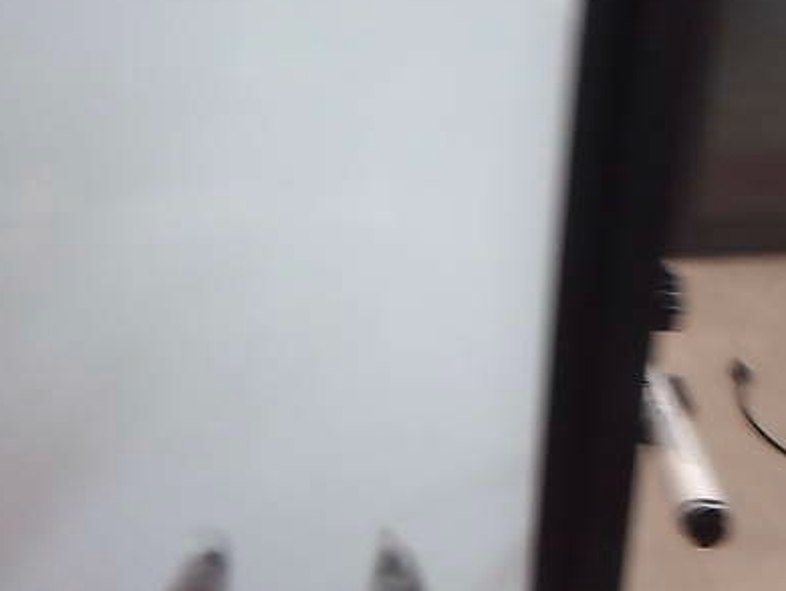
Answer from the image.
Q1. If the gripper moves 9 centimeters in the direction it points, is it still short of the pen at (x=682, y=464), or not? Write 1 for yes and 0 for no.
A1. 1

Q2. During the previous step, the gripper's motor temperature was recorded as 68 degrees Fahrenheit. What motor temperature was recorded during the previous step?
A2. The recorded motor temperature was 68 degrees Fahrenheit.

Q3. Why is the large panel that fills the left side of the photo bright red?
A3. The large panel is not bright red; it is a pale greyish white.

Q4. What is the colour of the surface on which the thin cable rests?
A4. Light brown or tan

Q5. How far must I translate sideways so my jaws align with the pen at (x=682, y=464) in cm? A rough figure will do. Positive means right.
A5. +11

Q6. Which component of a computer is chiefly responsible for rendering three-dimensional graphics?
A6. The graphics processing unit

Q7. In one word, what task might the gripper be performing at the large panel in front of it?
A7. Wiping

